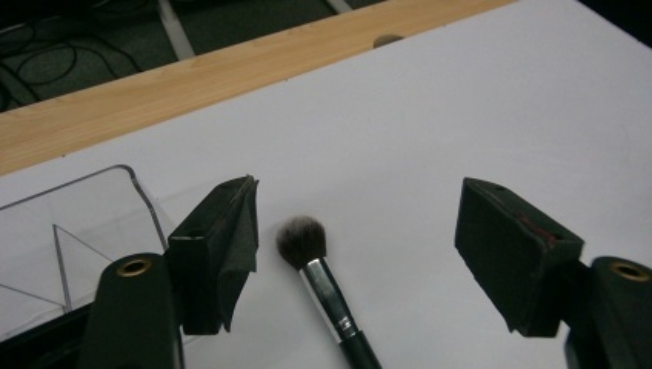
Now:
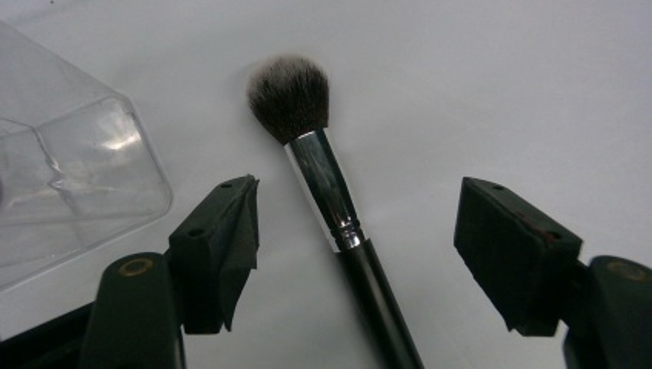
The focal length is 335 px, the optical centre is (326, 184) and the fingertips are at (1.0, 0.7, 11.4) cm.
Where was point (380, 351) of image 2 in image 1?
out of view
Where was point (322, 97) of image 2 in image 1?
[321, 238]
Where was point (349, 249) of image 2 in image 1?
[348, 338]
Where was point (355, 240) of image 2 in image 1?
[352, 332]
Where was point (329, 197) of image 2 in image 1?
[331, 300]
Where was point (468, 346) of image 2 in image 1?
out of view
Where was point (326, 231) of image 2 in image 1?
[331, 327]
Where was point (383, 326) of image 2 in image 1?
out of view
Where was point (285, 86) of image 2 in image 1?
[299, 233]
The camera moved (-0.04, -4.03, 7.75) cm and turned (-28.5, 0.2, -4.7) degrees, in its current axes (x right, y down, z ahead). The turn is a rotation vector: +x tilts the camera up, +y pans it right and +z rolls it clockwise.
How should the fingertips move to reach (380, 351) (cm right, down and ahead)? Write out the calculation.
Match in image 1: out of view, so can't triangulate
Depth ≈ 14.4 cm
Right of the camera = (x - centre x) × depth / focal length = (380 - 326) × 14.4 / 335 = 2.3 cm
Down from the camera = (y - centre y) × depth / focal length = (351 - 184) × 14.4 / 335 = 7.2 cm
From the fingertips = (right, down, depth) - fingertips = (2.3, 7.2, 14.4) - (1.0, 0.7, 11.4) = (1.3, 6.5, 3.0) cm
Would closing now pinch that exact spot? no
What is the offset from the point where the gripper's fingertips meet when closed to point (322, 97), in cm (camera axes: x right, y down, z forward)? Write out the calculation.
Match in image 1: (321, 238)
Lens distortion: small
Without the rotation = (321, 238) rotated by (28.5, -0.2, 4.7) degrees = (322, 66)
Disparity in y = 66 - 97 = -31 px
Pixels from centre = 66 - 184 = -118 px
Depth = (focal length × move down - pixels from centre × move ahead) / disparity = (335 × (-4.03) - (-118) × 7.75) / (-31) = (-1350.05 - (-914.5)) / (-31) = -435.55 / (-31) = 14.1 cm
Right of the camera = (x - centre x) × depth / focal length = (322 - 326) × 14.1 / 335 = -0.2 cm
Down from the camera = (y - centre y) × depth / focal length = (97 - 184) × 14.1 / 335 = -3.7 cm
From the fingertips = (right, down, depth) - fingertips = (-0.2, -3.7, 14.1) - (1.0, 0.7, 11.4) = (-1.2, -4.4, 2.7) cm
Would closing now pinch that exact spot? no
